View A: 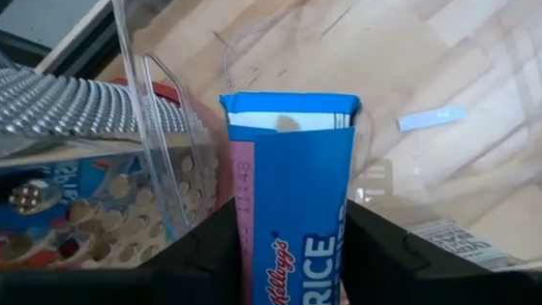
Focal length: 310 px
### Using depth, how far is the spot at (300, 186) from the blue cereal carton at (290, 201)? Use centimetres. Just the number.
0.4

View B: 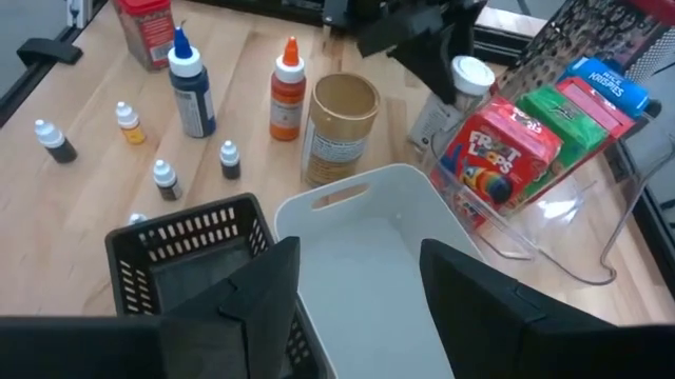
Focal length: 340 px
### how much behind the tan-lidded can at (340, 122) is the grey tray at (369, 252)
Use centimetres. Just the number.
5.4

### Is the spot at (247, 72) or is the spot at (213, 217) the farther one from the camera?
spot at (247, 72)

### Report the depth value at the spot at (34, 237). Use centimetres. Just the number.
28.7

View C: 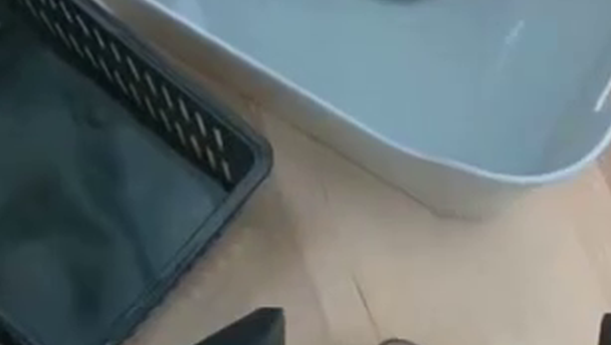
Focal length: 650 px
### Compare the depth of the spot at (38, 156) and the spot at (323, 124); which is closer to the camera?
spot at (323, 124)

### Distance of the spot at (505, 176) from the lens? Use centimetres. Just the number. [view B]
29.3

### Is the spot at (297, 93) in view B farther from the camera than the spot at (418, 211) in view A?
Yes.

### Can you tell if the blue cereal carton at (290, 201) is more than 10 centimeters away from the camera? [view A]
No.

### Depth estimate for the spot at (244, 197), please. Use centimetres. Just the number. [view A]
6.9

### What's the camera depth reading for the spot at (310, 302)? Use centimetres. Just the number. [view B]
29.7

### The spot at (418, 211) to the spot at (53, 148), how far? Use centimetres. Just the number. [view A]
20.4

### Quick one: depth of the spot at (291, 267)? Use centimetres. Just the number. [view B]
9.0

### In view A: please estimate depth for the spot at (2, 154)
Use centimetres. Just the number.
7.1

